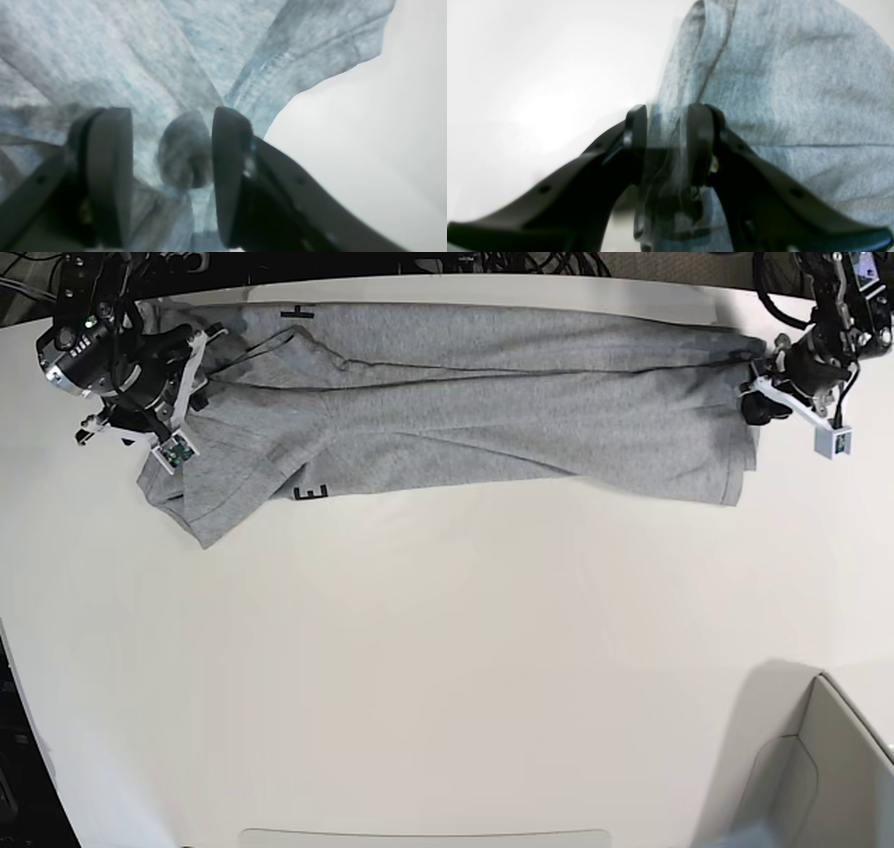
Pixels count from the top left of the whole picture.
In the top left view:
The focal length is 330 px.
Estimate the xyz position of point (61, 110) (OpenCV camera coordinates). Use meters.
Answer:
(-0.063, -0.006, 0.122)

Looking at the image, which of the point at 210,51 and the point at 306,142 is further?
the point at 306,142

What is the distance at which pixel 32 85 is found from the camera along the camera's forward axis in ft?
0.399

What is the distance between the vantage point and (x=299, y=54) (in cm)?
15.5

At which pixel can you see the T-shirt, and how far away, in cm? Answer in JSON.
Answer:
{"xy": [141, 5], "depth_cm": 13.2}

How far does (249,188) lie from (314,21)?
3.84 inches

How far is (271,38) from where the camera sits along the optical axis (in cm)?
15.0

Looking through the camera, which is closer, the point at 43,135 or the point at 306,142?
the point at 43,135

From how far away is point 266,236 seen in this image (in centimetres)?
8.0

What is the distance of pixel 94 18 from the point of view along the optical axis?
0.434ft

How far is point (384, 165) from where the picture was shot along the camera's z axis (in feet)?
0.741

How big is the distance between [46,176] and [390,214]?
0.774ft

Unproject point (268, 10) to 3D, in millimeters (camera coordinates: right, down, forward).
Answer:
(18, -47, 143)

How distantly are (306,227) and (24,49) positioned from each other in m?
0.122

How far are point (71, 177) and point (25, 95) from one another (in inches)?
2.47

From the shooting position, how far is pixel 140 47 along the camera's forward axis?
0.424 feet

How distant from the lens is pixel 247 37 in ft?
0.472

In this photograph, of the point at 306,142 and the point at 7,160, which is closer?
the point at 7,160
